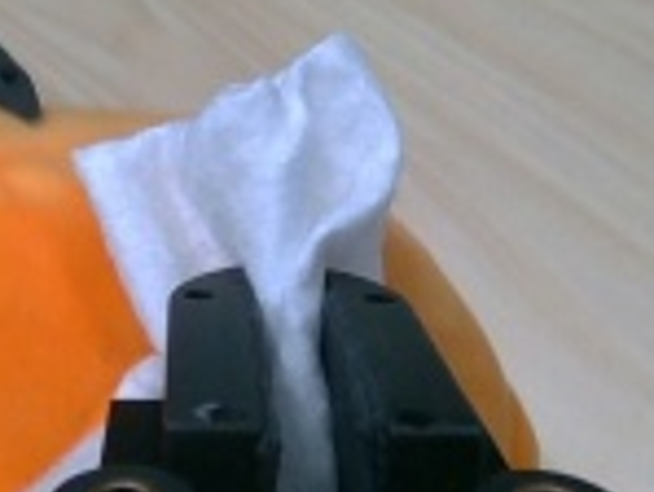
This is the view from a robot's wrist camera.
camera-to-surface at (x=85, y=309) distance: 10.9 centimeters
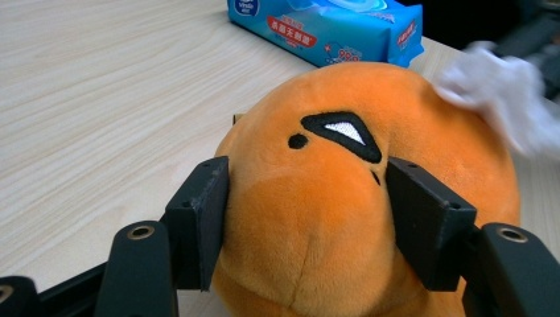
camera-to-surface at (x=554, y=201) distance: 22.7 centimeters
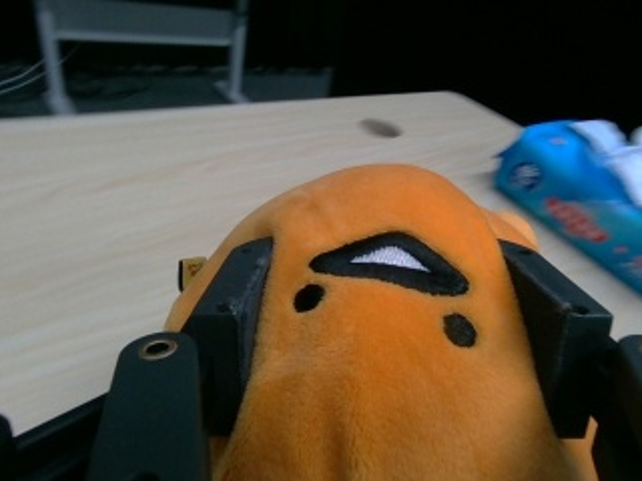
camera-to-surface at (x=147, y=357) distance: 6.7 centimeters
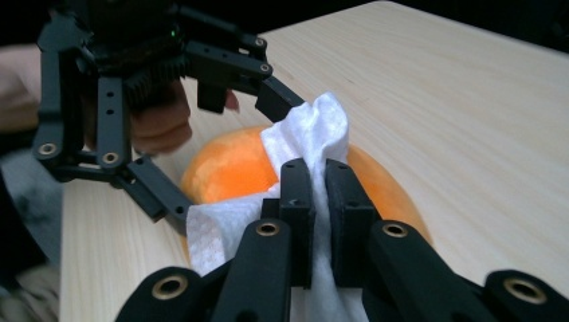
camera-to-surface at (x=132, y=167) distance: 12.1 centimeters
